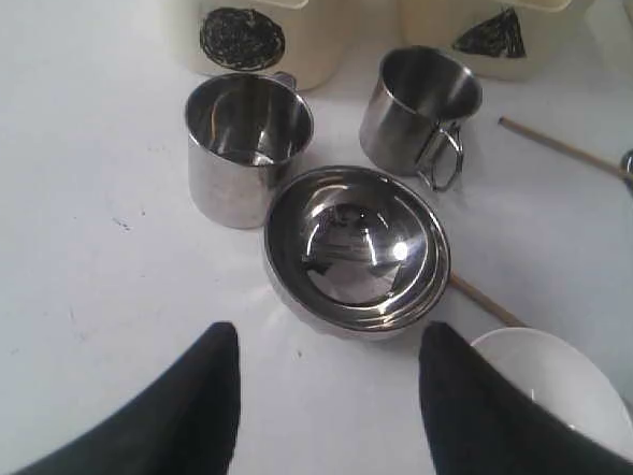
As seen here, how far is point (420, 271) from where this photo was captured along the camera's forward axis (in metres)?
0.32

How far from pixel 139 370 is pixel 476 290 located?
23.8 cm

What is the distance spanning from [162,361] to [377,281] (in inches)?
5.49

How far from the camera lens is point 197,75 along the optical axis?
45.2 centimetres

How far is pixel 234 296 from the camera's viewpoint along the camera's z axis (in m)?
0.35

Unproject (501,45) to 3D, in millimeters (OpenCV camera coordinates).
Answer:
(174, -180, 492)

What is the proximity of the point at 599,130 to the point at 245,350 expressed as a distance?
0.41 m

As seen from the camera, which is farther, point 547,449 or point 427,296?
point 427,296

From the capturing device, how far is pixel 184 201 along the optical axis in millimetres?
382

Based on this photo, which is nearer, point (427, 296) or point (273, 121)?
point (427, 296)

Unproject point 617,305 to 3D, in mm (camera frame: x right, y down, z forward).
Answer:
(233, 53, 412)

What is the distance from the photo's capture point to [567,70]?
0.56 metres

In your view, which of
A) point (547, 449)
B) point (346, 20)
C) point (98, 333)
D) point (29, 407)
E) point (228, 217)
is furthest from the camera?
point (346, 20)

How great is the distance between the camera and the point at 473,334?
37.4 cm

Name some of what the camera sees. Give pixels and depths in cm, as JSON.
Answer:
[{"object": "steel bowl", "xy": [357, 248], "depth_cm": 34.7}]

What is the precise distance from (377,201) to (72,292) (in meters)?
0.20

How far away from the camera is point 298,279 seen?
1.040 ft

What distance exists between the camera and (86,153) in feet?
1.27
